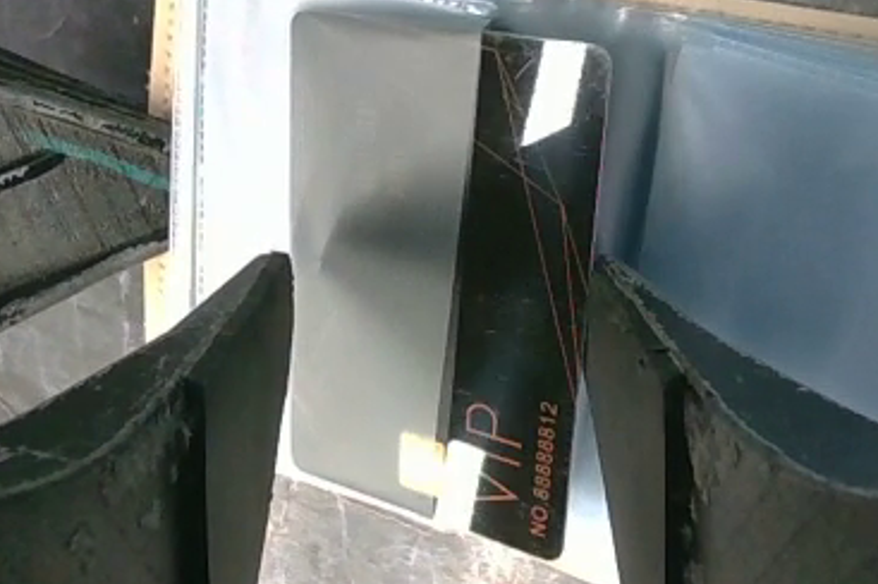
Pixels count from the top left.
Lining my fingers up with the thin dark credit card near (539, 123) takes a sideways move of 1.6cm right.
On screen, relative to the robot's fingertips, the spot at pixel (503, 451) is lower.
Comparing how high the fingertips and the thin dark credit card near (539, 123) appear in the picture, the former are lower.
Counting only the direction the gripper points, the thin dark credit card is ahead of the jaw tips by 1.1cm.
